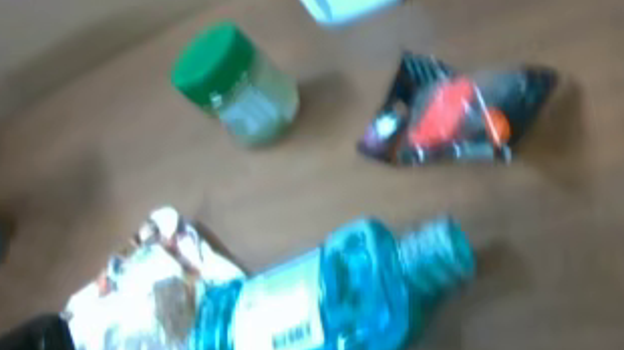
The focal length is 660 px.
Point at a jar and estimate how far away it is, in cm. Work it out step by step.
Location: (228, 79)
Opposite edges: (190, 42), (283, 131)
Span in the image = √((283 - 190)² + (131 - 42)²) = 129 px
Physical span ≈ 10.0 cm
Depth = focal length · physical span / span in the image = 660 · 10.0 / 129 = 51.2 cm
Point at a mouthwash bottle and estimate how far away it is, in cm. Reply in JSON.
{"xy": [319, 318], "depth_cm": 32.9}
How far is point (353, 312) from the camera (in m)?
0.32
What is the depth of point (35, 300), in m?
0.57
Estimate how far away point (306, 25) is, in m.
0.61
